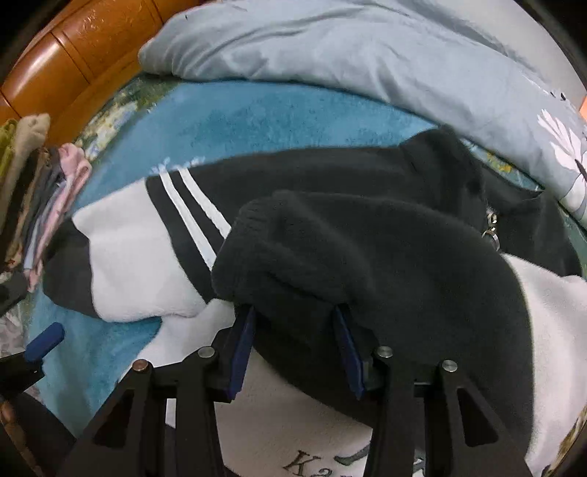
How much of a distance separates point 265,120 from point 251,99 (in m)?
0.077

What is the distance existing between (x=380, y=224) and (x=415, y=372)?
94 mm

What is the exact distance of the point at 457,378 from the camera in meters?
0.051

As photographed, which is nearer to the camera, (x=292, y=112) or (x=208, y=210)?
(x=208, y=210)

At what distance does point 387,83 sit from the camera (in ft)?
0.788

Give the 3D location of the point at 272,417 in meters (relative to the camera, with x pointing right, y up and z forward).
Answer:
(-0.015, -0.118, 0.129)

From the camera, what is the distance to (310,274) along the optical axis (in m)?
0.111

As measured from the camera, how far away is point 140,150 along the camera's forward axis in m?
0.346

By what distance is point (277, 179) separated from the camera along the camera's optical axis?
19.6 cm

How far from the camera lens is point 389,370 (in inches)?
2.45

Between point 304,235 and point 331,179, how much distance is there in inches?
3.74

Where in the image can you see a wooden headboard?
(73, 66)

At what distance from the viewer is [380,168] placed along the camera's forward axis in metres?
0.189

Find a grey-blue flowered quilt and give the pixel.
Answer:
[367,55]

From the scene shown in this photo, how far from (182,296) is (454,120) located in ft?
1.181

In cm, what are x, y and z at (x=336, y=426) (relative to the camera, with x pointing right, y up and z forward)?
(3.1, -12.2, 12.0)

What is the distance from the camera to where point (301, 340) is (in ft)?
0.378

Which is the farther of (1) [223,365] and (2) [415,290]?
(2) [415,290]

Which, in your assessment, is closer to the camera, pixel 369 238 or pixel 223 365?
pixel 223 365
